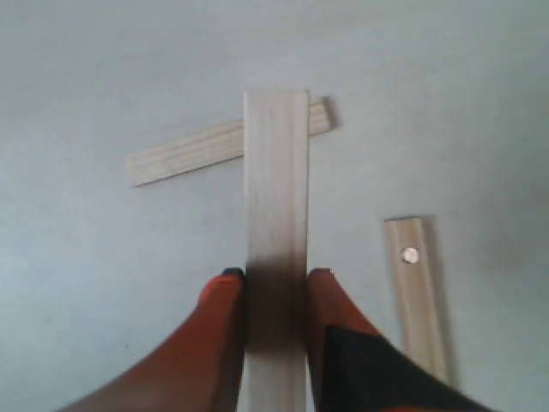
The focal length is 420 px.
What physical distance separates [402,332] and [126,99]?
184 mm

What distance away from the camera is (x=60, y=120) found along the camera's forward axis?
228 millimetres

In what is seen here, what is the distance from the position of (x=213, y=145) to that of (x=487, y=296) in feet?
0.50

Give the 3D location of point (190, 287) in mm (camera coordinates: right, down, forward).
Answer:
(-43, 52, 218)

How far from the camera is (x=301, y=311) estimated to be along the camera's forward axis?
0.09 m

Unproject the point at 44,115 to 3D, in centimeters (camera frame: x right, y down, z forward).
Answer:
(-12.3, -3.8, 22.9)

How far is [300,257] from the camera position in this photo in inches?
4.22

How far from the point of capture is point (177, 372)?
0.222ft

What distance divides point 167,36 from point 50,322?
0.16 metres

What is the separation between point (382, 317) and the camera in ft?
0.69

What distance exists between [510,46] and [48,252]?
25.8 cm

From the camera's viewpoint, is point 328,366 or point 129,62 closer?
point 328,366

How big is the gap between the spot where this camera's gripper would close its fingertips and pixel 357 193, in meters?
0.10

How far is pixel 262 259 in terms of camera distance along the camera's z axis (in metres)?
0.11

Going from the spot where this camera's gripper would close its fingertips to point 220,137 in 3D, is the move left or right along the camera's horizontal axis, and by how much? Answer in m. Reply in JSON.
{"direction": "left", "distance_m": 0.028}

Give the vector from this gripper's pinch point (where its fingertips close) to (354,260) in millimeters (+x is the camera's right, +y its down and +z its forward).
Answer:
(39, 5, 91)

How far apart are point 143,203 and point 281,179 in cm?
13.6

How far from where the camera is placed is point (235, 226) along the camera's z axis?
0.712 feet

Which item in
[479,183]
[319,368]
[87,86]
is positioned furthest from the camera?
[87,86]

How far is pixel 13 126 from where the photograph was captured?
0.755 ft

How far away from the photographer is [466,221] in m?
0.21

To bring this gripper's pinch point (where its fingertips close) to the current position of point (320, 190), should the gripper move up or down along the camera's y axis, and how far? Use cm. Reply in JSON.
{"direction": "up", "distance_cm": 3.0}

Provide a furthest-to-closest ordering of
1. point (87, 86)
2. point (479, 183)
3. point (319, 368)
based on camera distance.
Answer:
point (87, 86)
point (479, 183)
point (319, 368)

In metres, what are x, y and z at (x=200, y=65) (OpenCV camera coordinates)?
(-0.038, -0.063, 0.221)

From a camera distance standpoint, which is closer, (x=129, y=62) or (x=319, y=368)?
(x=319, y=368)

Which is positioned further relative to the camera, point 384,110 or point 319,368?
point 384,110

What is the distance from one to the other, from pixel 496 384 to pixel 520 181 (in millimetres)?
98
